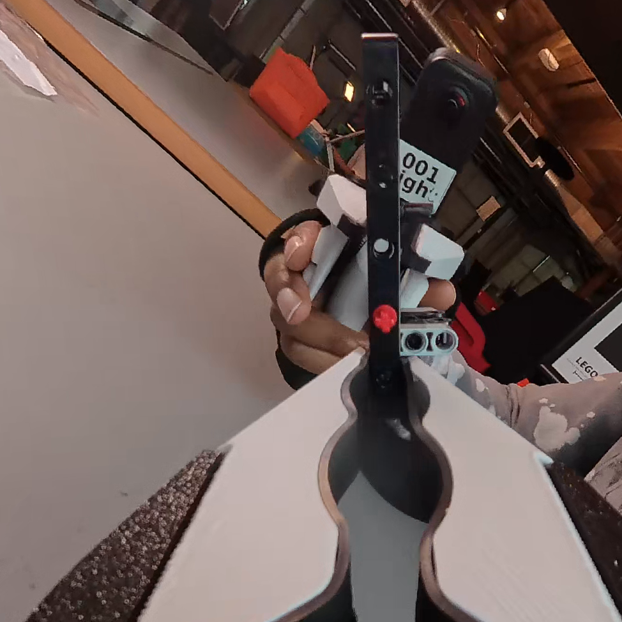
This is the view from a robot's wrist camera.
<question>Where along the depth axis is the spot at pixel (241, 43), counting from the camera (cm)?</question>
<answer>524.7</answer>
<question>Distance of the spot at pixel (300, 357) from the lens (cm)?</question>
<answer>29.3</answer>
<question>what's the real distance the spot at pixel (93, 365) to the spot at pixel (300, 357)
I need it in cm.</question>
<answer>10.3</answer>
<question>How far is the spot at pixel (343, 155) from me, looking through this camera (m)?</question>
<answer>4.132</answer>
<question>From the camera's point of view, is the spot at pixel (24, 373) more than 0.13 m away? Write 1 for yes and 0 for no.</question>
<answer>1</answer>
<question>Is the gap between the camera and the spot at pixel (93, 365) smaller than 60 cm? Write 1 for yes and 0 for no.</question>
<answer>1</answer>
